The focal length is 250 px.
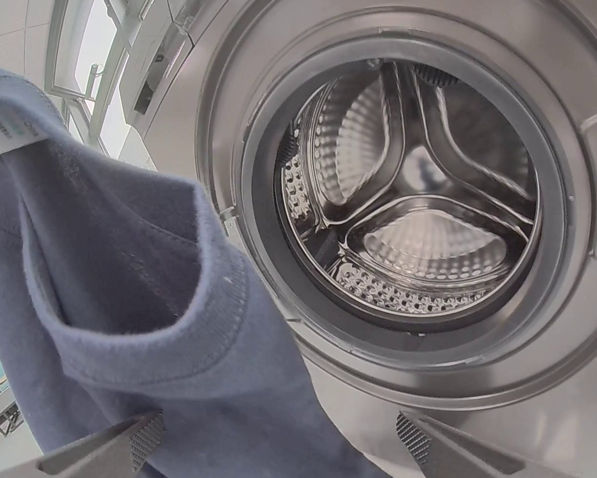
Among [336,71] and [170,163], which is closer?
[336,71]

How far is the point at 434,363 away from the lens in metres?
0.23

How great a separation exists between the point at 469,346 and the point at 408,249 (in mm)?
314

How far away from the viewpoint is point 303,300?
0.33 metres

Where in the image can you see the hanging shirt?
(196, 351)

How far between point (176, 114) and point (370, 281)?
0.45 metres

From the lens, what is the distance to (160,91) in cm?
28.6

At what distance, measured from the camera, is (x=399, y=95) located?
399mm

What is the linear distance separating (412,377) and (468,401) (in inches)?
2.82

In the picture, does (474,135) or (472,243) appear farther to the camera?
(472,243)

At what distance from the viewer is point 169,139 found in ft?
1.06

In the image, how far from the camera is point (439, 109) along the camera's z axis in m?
0.37

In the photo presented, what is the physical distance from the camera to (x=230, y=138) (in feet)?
0.89

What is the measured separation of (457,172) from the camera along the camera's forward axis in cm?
39.1

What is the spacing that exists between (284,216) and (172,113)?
8.12 inches

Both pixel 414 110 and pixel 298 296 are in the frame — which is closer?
pixel 298 296

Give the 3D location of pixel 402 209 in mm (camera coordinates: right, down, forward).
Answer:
(204, -61, 485)

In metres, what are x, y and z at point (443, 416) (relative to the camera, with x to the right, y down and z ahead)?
(0.187, 0.209, 0.240)

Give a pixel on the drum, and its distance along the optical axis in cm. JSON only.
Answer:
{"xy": [414, 195], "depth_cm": 45.8}
